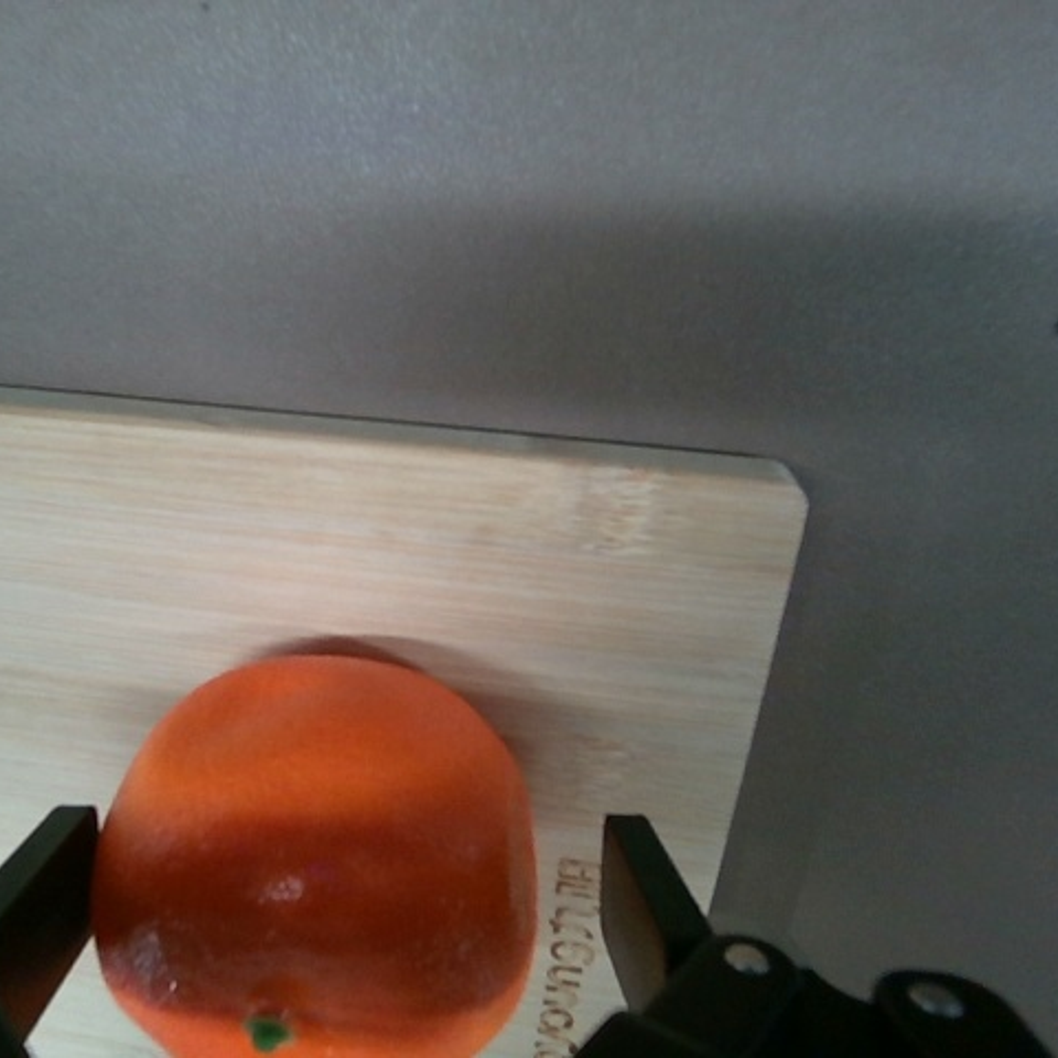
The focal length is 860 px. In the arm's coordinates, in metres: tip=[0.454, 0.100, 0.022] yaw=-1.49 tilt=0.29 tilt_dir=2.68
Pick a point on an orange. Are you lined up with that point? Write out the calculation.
Orange: at (314, 891)
Spot straight below the gripper: (378, 774)
Gap right in the picture ~ 0.003 m
Gap up in the picture ~ 0.027 m (as if seen from straight overhead; perspective puts the point's pixel below the landing spot)
Picture right, in the arm's axes = (cos(yaw), sin(yaw)) = (cos(-1.49), sin(-1.49)) = (0.081, -0.997)
Picture up, in the arm's axes = (-sin(yaw), cos(yaw)) = (0.997, 0.081)
Move = gap right * picture right + gap up * picture up = 0.003 * (0.081, -0.997) + 0.027 * (0.997, 0.081) = (0.027, -0.001) m
New position = tip + move = (0.454, 0.100) + (0.027, -0.001) = (0.481, 0.099) m
Length of the move = sqrt(0.027**2 + (-0.001)**2) = 0.027 m
Lined up (within 0.02 m)? 0.027 >= 0.02, so no
